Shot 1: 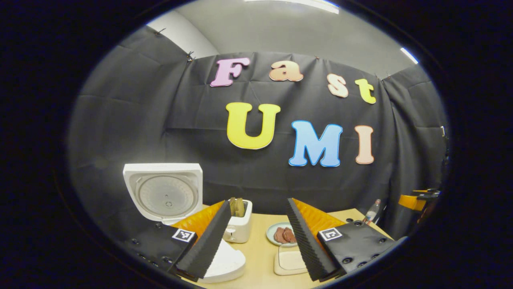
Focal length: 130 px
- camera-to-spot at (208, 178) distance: 0.835 meters
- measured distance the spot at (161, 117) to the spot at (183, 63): 0.661 meters
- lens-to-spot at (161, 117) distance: 0.763 meters
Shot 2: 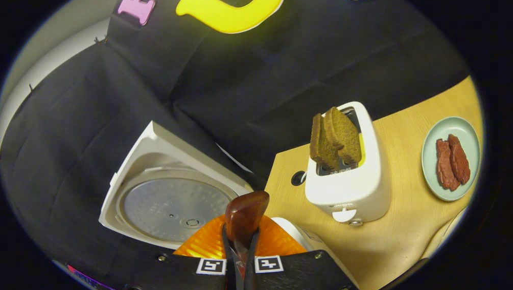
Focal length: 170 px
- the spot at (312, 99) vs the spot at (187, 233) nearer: The spot at (187, 233)
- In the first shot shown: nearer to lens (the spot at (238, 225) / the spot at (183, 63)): The spot at (238, 225)
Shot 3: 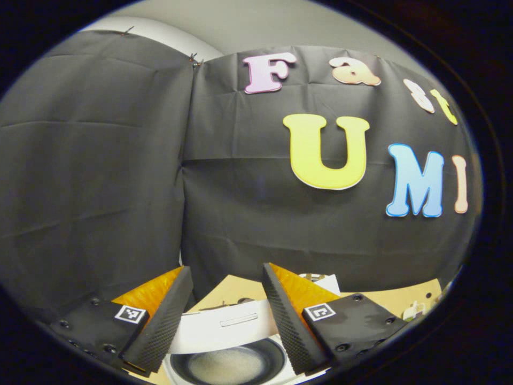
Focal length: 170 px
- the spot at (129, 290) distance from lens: 0.486 meters
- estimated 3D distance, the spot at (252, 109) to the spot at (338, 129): 0.395 meters
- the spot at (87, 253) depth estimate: 0.358 meters
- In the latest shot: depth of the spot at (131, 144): 0.536 meters
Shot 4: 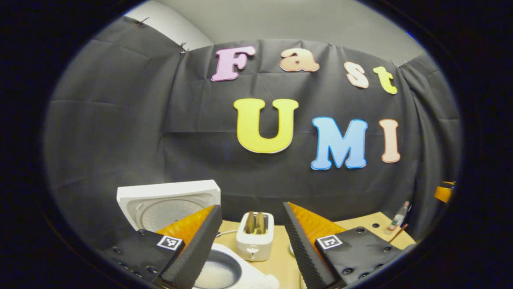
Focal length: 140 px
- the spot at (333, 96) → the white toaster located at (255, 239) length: 0.882 meters
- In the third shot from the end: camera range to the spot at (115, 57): 0.383 meters
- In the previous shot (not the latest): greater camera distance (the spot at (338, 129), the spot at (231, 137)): The spot at (231, 137)
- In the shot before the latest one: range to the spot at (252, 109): 0.707 meters
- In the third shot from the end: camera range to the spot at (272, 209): 0.479 meters
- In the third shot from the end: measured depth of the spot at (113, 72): 0.420 meters
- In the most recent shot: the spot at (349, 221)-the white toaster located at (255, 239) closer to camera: The white toaster located at (255, 239)
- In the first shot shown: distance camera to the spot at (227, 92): 0.841 meters
